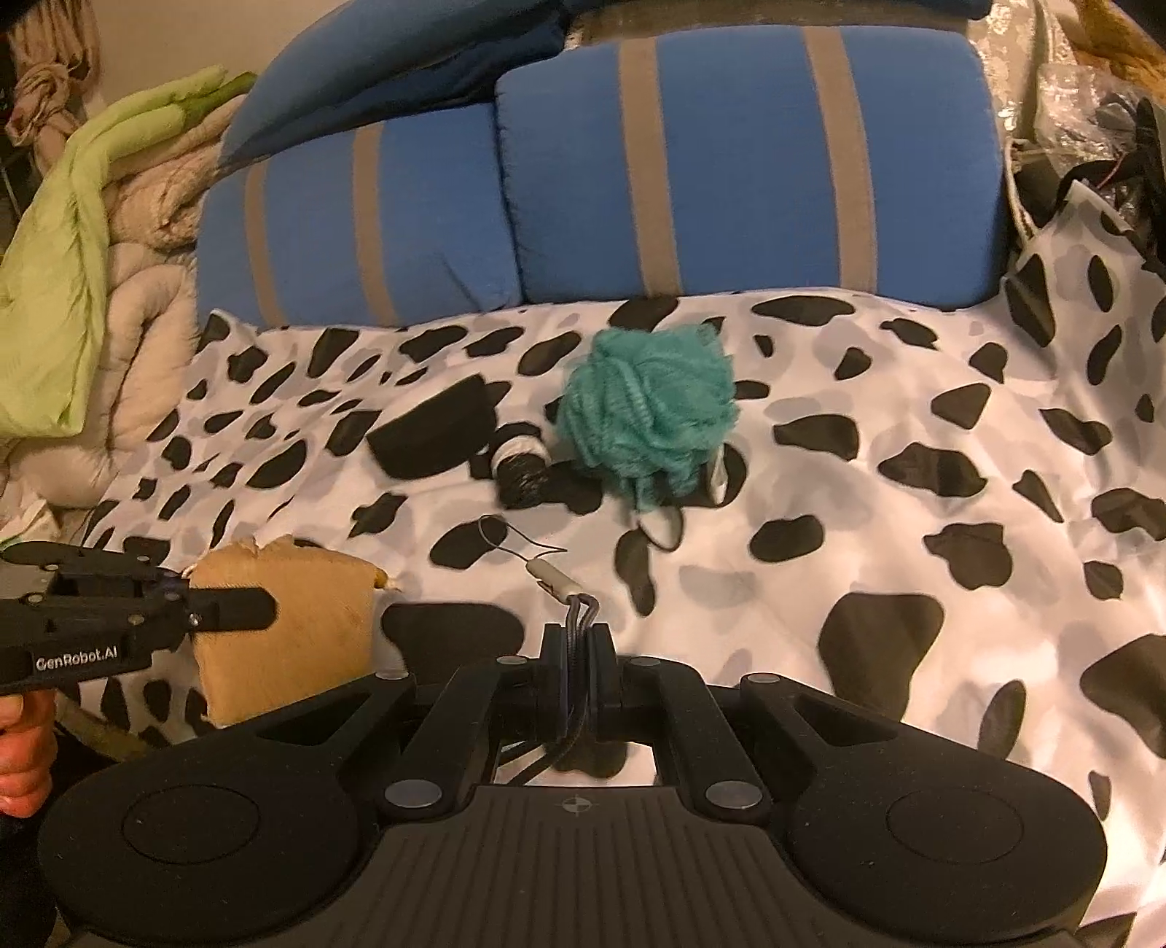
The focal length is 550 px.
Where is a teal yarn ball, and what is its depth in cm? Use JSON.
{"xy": [654, 417], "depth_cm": 34.9}
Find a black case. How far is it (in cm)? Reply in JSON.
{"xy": [433, 426], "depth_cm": 46.7}
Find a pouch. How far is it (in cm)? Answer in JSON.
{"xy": [291, 628], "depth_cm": 22.2}
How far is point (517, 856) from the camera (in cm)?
4.7
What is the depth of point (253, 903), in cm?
3.4
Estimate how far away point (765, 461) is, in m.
0.379
